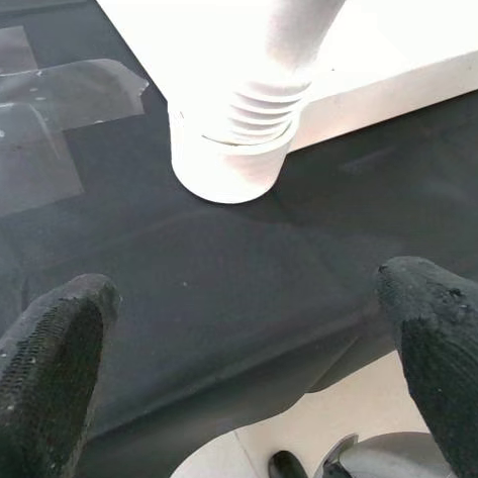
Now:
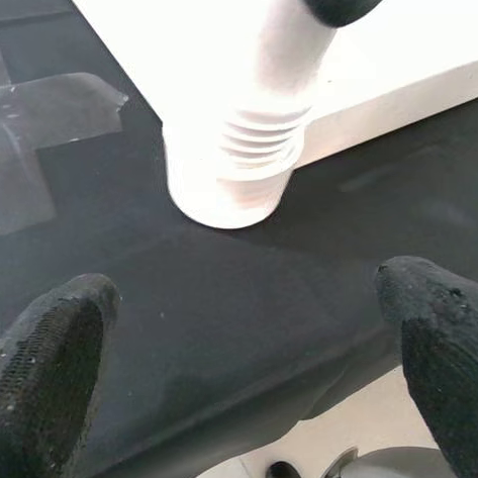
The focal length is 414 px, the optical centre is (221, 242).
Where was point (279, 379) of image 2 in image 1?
[291, 342]
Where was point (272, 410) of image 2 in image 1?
[284, 371]
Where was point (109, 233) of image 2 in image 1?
[133, 208]
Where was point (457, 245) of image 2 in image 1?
[458, 224]
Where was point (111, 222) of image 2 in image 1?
[135, 198]
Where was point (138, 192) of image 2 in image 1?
[160, 171]
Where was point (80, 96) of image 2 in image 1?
[103, 81]
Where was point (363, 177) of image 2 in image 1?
[370, 160]
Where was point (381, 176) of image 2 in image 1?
[388, 159]
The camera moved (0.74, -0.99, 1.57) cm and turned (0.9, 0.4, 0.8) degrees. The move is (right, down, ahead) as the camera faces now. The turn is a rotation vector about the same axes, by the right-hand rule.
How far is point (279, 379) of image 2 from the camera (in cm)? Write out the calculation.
In image 1: (291, 342)
Lens distortion: small
Corrected for the turn = (291, 342) rotated by (-0.9, -0.4, -0.8) degrees = (290, 348)
Parallax in y = 348 - 379 = -31 px
Pixels from centre = 348 - 242 = 106 px
Depth = (focal length · move down - pixels from centre · move ahead) / parallax = (414 · (-0.99) - 106 · 1.57) / (-31) = (-409.86 - 166.42) / (-31) = -576.28 / (-31) = 18.6 cm
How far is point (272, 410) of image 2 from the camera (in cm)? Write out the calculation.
In image 1: (284, 371)
Lens distortion: small
Corrected for the turn = (284, 371) rotated by (-0.9, -0.4, -0.8) degrees = (283, 377)
Parallax in y = 377 - 410 = -33 px
Pixels from centre = 377 - 242 = 135 px
Depth = (focal length · move down - pixels from centre · move ahead) / parallax = (414 · (-0.99) - 135 · 1.57) / (-33) = (-409.86 - 211.95) / (-33) = -621.81 / (-33) = 18.8 cm
